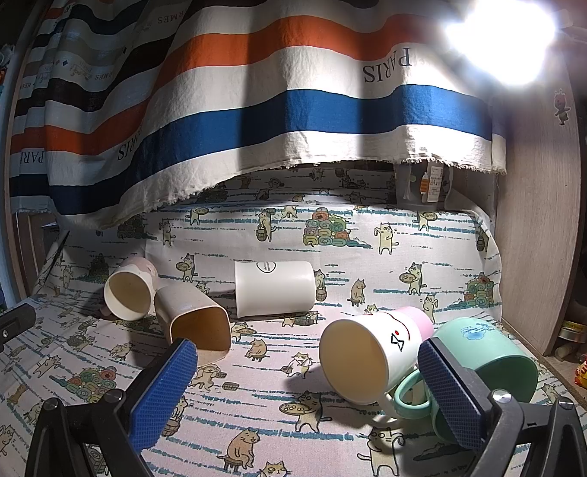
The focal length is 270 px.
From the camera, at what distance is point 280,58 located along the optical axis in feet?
1.076

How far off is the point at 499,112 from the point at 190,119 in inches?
18.44

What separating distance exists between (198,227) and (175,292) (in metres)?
0.185

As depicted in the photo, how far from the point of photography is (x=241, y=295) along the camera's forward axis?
13.22 inches

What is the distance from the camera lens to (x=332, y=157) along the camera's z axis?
38.1 centimetres

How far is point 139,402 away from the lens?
0.197ft

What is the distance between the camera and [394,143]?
369 mm

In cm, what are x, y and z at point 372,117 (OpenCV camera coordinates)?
(13.0, -20.6, 40.0)

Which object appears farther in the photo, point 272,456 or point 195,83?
point 195,83

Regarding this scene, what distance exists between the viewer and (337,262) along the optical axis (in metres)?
0.422

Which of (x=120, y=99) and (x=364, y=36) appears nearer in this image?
(x=364, y=36)

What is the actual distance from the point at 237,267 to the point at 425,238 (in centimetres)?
29.7

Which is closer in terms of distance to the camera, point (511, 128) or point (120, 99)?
point (511, 128)

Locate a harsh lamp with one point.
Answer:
[503, 36]

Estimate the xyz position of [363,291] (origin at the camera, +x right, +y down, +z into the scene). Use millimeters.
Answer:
(112, 84, 410)

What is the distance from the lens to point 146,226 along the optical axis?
0.471 meters

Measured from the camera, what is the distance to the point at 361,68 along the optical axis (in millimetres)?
384

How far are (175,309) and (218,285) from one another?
0.651 ft

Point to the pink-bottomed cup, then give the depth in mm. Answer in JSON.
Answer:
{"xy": [374, 355], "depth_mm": 183}

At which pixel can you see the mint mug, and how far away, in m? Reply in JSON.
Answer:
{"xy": [486, 360], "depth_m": 0.125}
